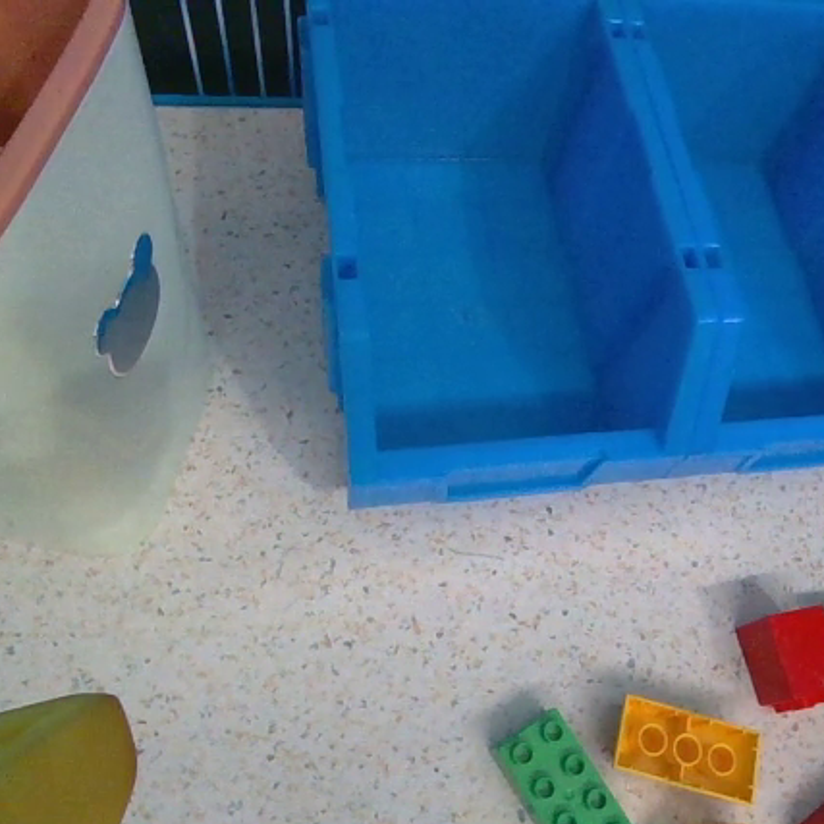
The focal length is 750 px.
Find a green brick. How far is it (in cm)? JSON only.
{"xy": [549, 767], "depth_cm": 31.4}
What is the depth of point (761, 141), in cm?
47.8
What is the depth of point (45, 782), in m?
0.077
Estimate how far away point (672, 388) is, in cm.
32.7
